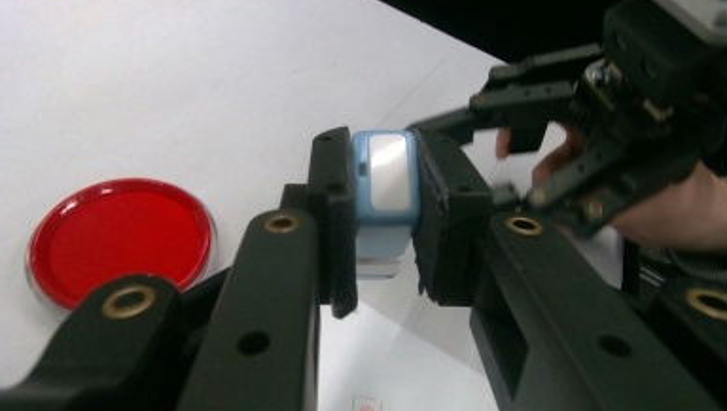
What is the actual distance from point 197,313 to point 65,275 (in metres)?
0.138

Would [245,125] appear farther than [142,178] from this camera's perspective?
Yes

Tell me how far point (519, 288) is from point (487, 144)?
0.955 ft

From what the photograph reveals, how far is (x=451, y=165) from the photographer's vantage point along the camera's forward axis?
0.310 feet

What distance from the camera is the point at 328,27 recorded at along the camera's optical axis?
15.68 inches

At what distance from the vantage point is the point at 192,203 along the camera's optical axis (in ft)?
0.683

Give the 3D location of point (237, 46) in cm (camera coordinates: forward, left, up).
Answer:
(33.7, 10.5, 13.2)

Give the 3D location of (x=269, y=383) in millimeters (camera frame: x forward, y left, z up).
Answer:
(47, 11, -21)

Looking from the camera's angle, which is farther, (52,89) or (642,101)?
(52,89)

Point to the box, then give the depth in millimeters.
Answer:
[385, 188], 102 millimeters

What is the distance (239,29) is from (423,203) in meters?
0.322

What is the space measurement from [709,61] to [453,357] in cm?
16.4

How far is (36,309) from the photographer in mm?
171

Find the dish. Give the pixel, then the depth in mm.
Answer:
(122, 239), 188 mm

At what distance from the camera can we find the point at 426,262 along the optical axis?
96 millimetres

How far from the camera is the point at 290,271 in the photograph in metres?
0.066

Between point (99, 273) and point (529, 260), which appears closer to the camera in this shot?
point (529, 260)

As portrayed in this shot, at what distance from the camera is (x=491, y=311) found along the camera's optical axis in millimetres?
83

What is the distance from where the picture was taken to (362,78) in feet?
1.167
